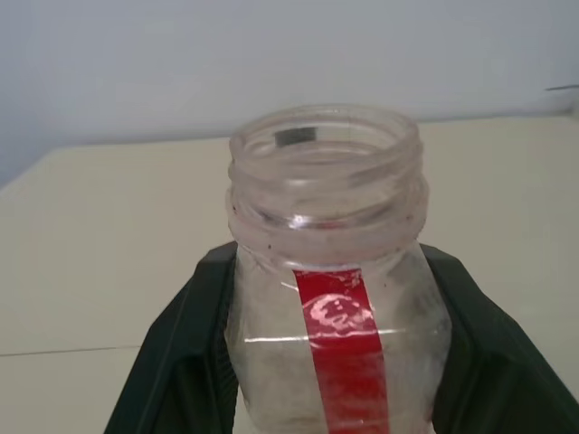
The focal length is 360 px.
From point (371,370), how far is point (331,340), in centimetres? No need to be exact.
About 1 centimetre

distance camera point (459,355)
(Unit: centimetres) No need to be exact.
About 6 centimetres

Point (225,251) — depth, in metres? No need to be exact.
About 0.08 metres

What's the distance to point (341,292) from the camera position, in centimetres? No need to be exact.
About 7 centimetres

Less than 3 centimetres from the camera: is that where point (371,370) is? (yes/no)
No

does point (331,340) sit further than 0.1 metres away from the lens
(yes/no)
No

